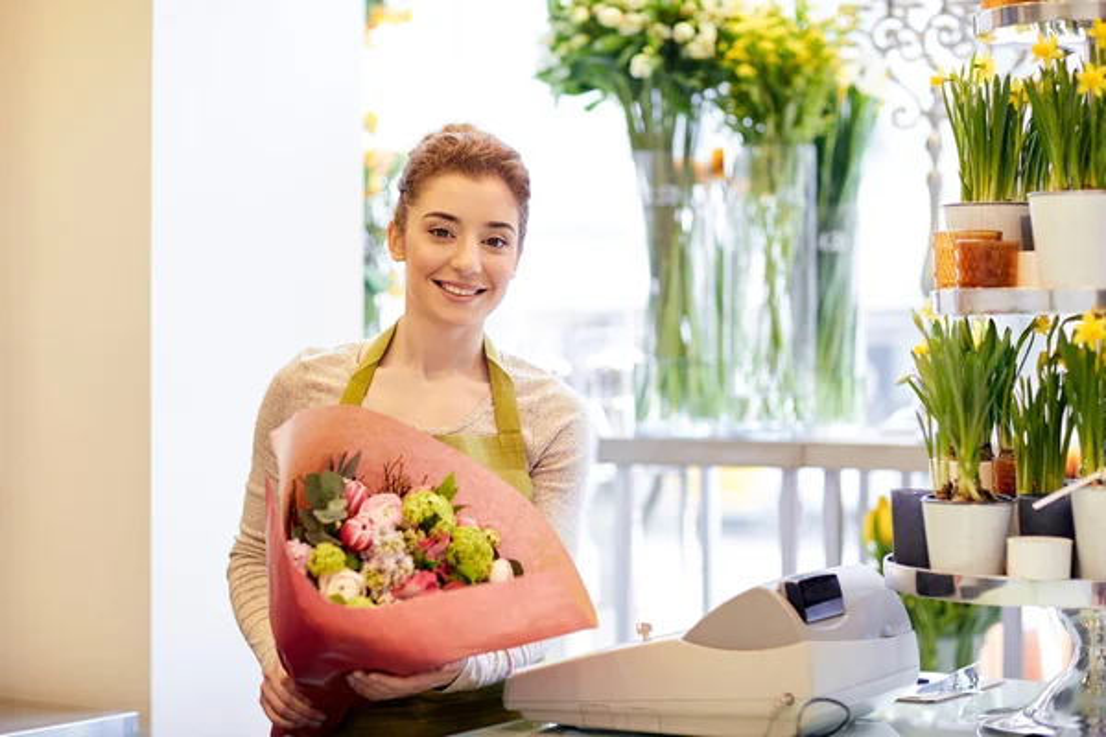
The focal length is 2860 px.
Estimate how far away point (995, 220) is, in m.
2.485
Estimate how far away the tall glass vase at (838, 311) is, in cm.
421.0
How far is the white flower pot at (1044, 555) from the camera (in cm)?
239.5
